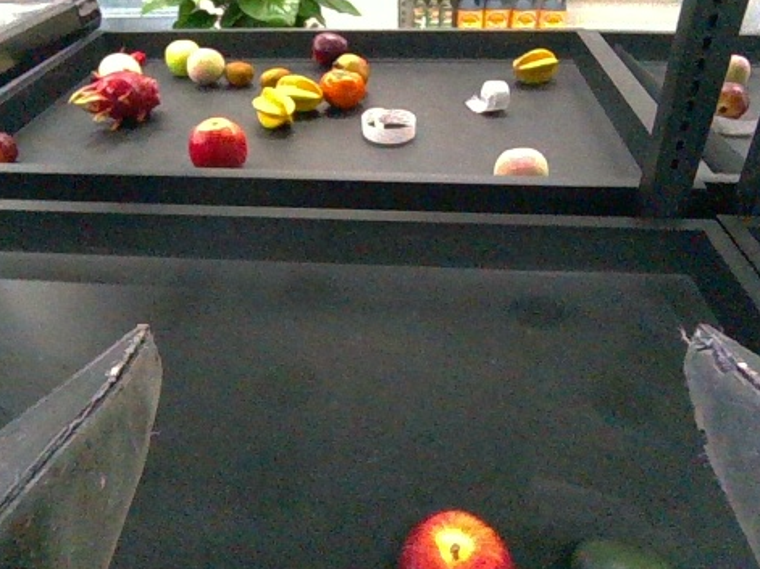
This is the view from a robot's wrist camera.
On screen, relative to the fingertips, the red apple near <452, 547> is lower.
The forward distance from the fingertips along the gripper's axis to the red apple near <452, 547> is 7.6 in.
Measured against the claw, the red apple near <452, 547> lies right.
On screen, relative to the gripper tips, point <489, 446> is lower.
